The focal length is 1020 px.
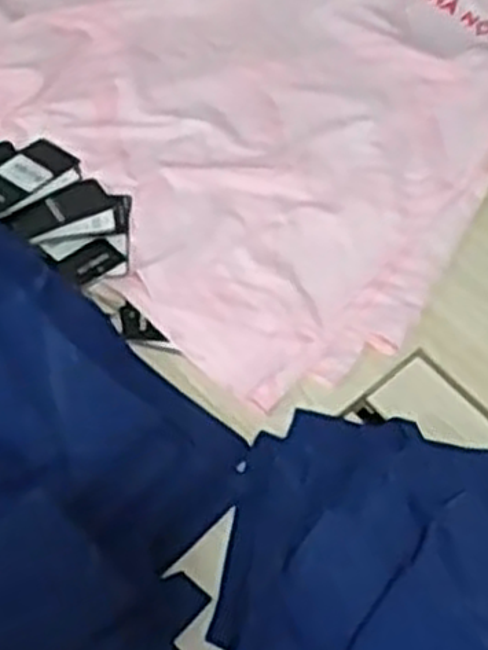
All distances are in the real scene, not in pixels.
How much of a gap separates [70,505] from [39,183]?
12.69 inches

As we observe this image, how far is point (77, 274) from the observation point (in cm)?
85.9

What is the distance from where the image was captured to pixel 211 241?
88.0 cm

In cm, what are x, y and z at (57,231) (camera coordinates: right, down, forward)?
(-15.6, -7.8, 86.9)

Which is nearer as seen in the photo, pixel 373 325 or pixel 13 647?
pixel 13 647

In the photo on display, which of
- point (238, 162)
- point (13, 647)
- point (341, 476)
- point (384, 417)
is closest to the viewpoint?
point (13, 647)

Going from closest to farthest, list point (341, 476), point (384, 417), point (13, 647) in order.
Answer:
point (13, 647)
point (341, 476)
point (384, 417)

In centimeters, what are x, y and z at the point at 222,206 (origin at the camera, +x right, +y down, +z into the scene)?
(-1.9, -10.4, 90.2)

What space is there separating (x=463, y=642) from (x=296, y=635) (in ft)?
0.330

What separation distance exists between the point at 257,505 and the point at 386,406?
14.7 cm

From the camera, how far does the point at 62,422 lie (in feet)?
2.454

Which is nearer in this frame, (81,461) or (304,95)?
(81,461)

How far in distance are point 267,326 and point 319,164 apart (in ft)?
0.601

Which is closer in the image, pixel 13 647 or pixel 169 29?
pixel 13 647

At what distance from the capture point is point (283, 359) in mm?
821

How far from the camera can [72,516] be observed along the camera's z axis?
0.718 m

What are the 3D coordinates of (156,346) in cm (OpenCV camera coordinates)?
(-7.0, 1.8, 81.8)

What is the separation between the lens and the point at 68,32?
3.301ft

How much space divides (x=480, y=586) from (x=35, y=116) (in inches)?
23.25

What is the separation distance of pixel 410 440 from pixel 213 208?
27.8 cm

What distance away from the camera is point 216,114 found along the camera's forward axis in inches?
38.02

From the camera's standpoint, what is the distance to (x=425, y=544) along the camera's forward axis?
0.646 m

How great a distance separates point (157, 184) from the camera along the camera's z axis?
913 millimetres
